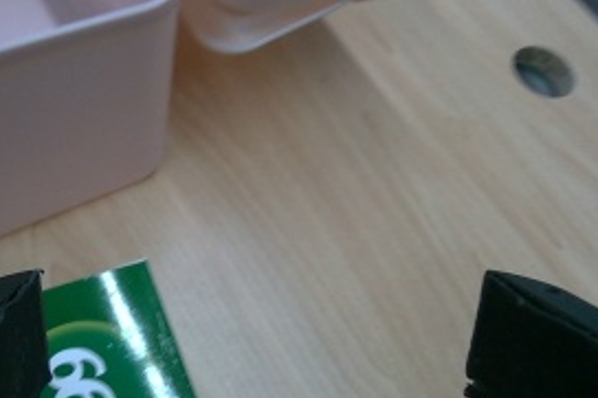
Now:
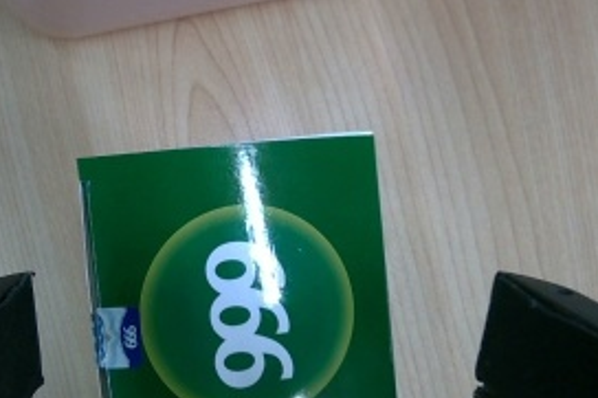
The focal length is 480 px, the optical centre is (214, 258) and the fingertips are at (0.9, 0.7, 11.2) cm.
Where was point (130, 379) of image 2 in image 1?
out of view
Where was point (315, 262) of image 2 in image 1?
[122, 352]
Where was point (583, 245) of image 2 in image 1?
[374, 305]
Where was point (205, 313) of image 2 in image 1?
out of view
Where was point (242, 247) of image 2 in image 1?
[71, 352]
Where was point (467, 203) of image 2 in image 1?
[279, 298]
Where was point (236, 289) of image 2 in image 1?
[70, 383]
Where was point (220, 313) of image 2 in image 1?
out of view
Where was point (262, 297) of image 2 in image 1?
[90, 384]
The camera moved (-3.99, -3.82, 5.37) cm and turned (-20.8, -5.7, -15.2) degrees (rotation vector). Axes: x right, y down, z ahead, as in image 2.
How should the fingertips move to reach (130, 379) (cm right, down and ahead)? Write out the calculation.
Same point in image 1: out of view, so can't triangulate
Depth ~ 11.9 cm
Right of the camera = (x - centre x) * depth / focal length = (130 - 214) * 11.9 / 480 = -2.1 cm
Down from the camera = (y - centre y) * depth / focal length = (379 - 258) * 11.9 / 480 = 3.0 cm
From the fingertips = (right, down, depth) - fingertips = (-2.1, 3.0, 11.9) - (0.9, 0.7, 11.2) = (-3.0, 2.3, 0.7) cm
Between the fingers? no
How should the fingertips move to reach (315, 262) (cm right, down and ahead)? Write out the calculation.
Same point in image 1: (122, 352)
Lens distortion: small
Corrected for the turn = (122, 352) rotated by (20.8, 5.7, 15.2) degrees = (172, 157)
Disparity in x = 172 - 315 = -143 px
Pixels from centre = 172 - 214 = -42 px
Depth = (focal length * move right - pixels from centre * move ahead) / disparity = (480 * (-3.99) - (-42) * 5.37) / (-143) = (-1915.2 - (-225.54)) / (-143) = -1689.66 / (-143) = 11.8 cm
Right of the camera = (x - centre x) * depth / focal length = (315 - 214) * 11.8 / 480 = 2.5 cm
Down from the camera = (y - centre y) * depth / focal length = (262 - 258) * 11.8 / 480 = 0.1 cm
From the fingertips = (right, down, depth) - fingertips = (2.5, 0.1, 11.8) - (0.9, 0.7, 11.2) = (1.6, -0.6, 0.6) cm
Between the fingers? maybe
